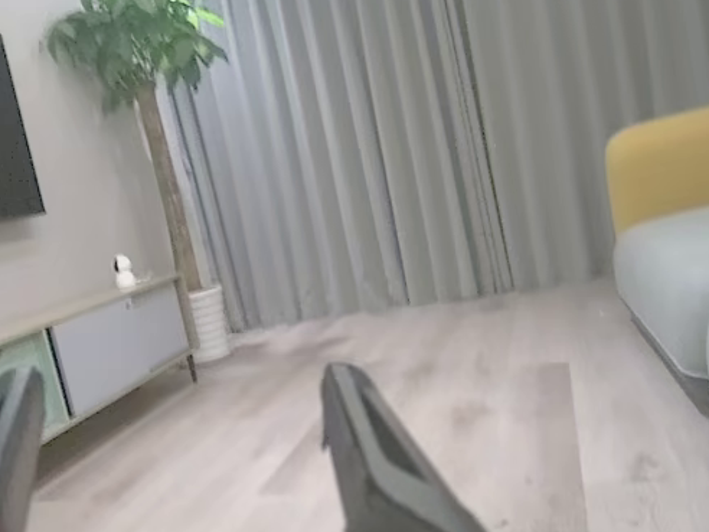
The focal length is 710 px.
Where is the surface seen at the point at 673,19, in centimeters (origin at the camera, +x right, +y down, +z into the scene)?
(134.0, -105.5, 352.3)

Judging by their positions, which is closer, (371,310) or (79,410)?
(79,410)

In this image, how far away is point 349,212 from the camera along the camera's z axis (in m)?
3.92

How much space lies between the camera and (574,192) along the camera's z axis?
144.88 inches

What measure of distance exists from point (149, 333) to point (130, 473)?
78.7 centimetres

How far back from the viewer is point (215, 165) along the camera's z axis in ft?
13.23

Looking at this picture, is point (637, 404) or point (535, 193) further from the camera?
point (535, 193)

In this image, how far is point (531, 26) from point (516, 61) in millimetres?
159

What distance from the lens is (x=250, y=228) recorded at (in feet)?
13.29

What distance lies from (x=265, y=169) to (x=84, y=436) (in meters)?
1.98

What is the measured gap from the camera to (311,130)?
3.90m

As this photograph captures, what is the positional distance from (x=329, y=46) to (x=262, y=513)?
2.80 m

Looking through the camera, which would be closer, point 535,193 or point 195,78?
point 195,78

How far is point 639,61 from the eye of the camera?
140.58 inches

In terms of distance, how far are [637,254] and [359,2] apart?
2.08 meters

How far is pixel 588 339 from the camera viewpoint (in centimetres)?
263.4

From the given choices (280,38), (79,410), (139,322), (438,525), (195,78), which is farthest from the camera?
(280,38)

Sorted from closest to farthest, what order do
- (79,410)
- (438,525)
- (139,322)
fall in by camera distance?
(438,525)
(79,410)
(139,322)

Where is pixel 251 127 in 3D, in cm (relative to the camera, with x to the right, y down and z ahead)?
(-57.0, -76.6, 396.6)

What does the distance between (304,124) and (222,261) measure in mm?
896

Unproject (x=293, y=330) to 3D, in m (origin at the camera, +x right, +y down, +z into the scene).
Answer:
(-0.329, 0.352, 3.859)

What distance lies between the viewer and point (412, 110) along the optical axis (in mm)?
3779

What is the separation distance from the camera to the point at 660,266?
2049mm
